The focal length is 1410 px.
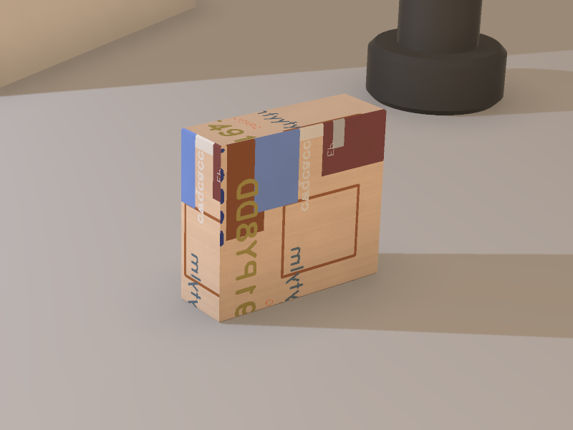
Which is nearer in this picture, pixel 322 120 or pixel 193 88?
pixel 322 120

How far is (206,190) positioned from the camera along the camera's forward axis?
0.584 meters

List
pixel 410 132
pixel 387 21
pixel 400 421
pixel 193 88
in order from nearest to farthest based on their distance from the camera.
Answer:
pixel 400 421 < pixel 410 132 < pixel 193 88 < pixel 387 21

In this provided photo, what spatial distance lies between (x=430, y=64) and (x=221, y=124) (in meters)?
0.290

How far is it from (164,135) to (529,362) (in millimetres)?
317

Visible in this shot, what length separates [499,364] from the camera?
57.1 centimetres

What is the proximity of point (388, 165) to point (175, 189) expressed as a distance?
0.406ft

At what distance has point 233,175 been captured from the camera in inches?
22.72

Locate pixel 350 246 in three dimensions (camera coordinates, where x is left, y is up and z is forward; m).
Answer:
(-0.029, -0.014, 0.633)

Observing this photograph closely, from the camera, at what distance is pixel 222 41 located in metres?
1.011

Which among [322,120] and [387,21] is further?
[387,21]

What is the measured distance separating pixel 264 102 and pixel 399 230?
8.34 inches

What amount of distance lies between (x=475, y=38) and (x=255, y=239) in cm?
33.4

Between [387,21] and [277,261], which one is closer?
[277,261]

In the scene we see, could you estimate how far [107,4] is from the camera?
99.0 cm

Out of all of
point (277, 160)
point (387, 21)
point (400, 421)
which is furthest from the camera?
point (387, 21)

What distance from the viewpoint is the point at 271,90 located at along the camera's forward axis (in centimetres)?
90.7

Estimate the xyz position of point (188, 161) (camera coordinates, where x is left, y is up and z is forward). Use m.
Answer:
(0.041, 0.022, 0.590)

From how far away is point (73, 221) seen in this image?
69.7 cm

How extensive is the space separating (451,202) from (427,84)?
5.65 inches

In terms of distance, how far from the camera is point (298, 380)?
555mm

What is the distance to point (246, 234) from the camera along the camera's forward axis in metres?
0.591

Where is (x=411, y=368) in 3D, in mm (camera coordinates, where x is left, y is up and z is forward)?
(-50, -62, 566)
